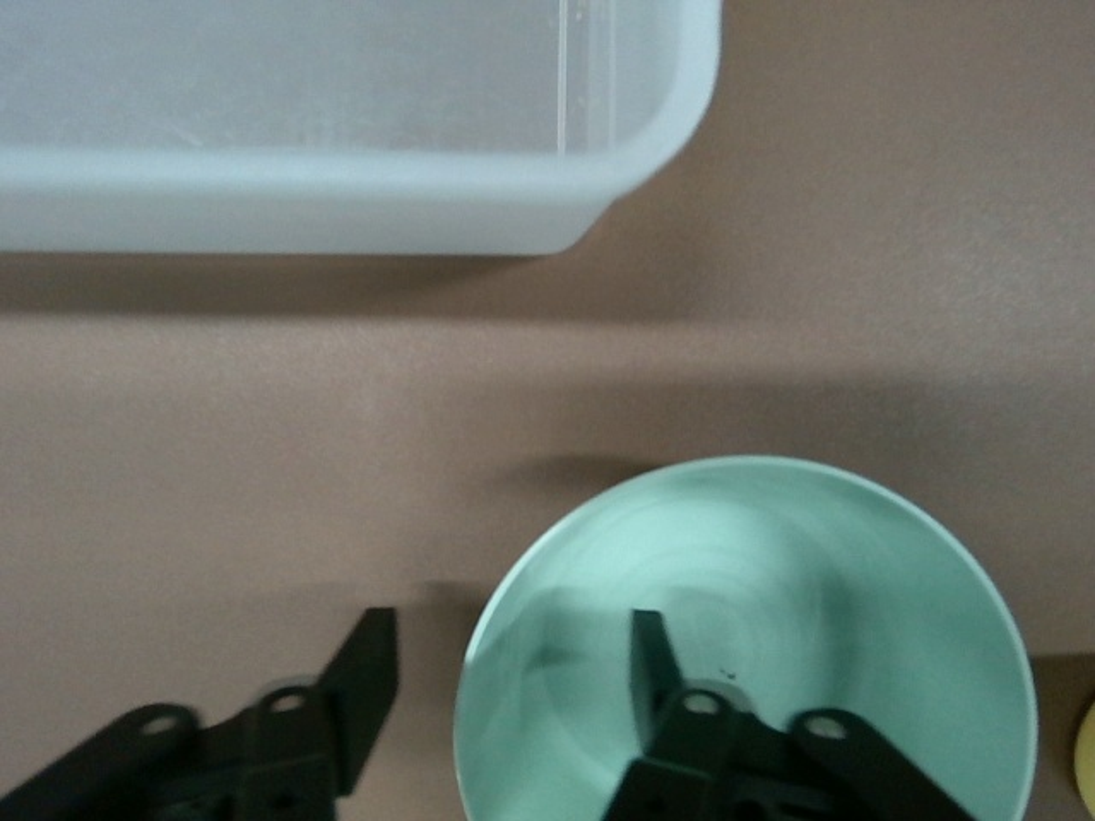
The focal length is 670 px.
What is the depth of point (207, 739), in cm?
11.1
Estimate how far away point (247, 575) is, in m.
0.176
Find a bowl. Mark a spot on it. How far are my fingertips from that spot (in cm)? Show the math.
Where the fingertips would meet: pixel (511, 668), depth: about 16.4 cm
Bowl: pixel (822, 565), depth: about 17.3 cm
Ahead = object depth - fingertip depth = 17.3 - 16.4 = 0.9 cm
Right of the fingertips: about 8.1 cm
Down from the fingertips: about -2.4 cm
Distance = sqrt(ahead^2 + right^2 + down^2) = sqrt(0.9^2 + 8.1^2 + (-2.4)^2) = 8.5 cm
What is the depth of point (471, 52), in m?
0.165
